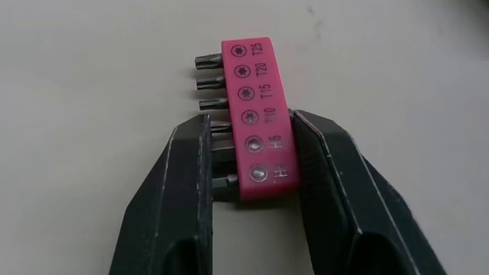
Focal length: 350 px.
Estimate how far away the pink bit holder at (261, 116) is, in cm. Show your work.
Physical size ≈ 1.6 cm
Edges: (230, 121), (288, 113)
Apparent size = √((288 − 230)² + (121 − 113)²) = 59 px
Distance from the camera = focal length × physical size ÷ apparent size = 350 × 1.6 ÷ 59 = 9.5 cm
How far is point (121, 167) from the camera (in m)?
0.093
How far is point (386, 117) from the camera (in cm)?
10.0
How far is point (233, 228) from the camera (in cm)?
8.3
